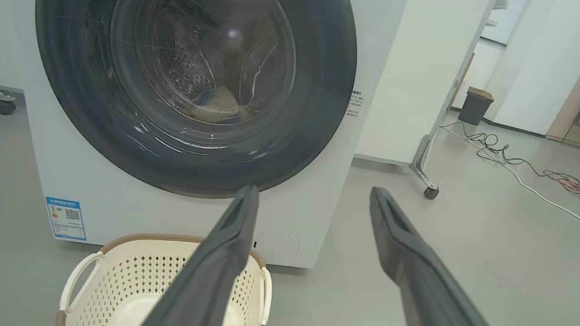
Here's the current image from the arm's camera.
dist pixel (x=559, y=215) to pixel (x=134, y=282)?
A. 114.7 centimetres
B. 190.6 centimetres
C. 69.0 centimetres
B
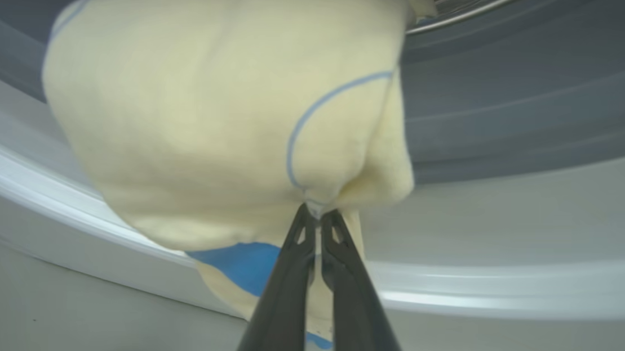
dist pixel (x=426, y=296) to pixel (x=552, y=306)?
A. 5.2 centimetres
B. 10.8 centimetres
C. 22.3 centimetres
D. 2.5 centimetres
A
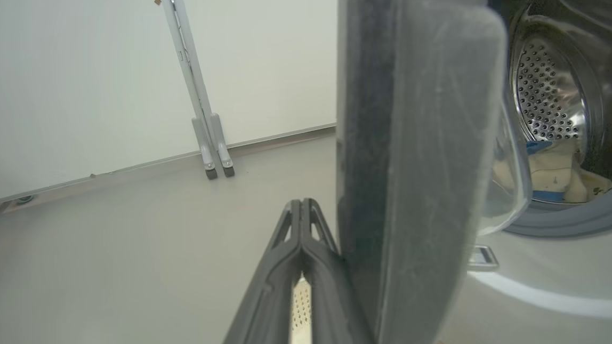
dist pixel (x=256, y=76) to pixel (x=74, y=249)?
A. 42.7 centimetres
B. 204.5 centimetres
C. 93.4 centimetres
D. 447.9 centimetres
C
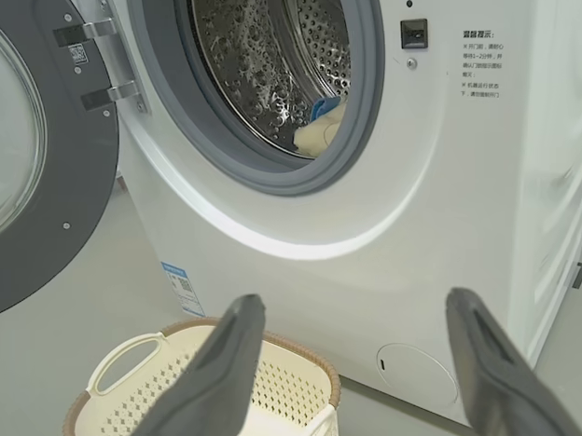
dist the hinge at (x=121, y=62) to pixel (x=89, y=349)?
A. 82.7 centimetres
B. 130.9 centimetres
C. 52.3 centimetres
C
